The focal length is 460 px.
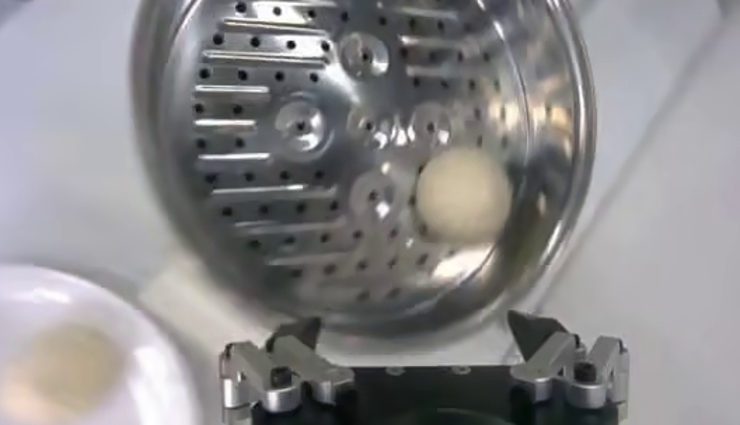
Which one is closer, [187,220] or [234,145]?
[187,220]

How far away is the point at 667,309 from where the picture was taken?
0.569 m

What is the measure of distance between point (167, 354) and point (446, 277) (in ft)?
0.855

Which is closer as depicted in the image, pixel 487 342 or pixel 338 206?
pixel 338 206

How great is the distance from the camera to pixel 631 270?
22.04 inches

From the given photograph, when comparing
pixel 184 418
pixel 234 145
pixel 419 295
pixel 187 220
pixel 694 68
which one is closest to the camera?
pixel 187 220

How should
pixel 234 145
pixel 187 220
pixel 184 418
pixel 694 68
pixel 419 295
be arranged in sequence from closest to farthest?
pixel 187 220, pixel 234 145, pixel 419 295, pixel 184 418, pixel 694 68

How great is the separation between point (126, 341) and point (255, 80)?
263 mm

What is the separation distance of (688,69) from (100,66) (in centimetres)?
73.0

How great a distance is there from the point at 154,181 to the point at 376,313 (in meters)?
0.179

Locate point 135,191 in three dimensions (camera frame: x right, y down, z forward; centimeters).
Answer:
(-21.6, -1.9, 43.7)

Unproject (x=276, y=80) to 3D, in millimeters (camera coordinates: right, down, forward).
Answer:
(-65, -92, 328)

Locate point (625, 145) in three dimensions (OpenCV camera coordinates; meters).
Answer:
(0.342, -0.090, 0.597)

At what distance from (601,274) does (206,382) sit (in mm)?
462

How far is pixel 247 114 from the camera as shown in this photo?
0.323 meters

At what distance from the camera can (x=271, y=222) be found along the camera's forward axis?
32.9cm

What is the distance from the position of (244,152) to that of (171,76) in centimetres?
6.5

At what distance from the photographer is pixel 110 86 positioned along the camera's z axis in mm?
433

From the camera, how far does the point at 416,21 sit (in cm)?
35.8

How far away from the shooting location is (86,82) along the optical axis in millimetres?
427

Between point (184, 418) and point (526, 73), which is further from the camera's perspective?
point (184, 418)

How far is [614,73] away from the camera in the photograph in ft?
1.946

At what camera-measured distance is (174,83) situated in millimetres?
307
